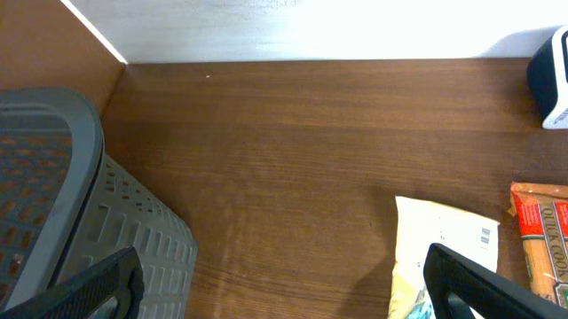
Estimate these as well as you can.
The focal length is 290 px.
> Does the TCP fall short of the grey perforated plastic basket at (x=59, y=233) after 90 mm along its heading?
no
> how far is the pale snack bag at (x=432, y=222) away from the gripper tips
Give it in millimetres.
Something like 316 mm.
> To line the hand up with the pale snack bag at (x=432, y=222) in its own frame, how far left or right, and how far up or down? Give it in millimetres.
The in-plane displacement from the gripper axis to the pale snack bag at (x=432, y=222) amounts to 181 mm to the right and 151 mm down.
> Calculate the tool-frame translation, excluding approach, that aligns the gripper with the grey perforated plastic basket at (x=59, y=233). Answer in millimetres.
The gripper should go 123 mm to the left and 33 mm down.
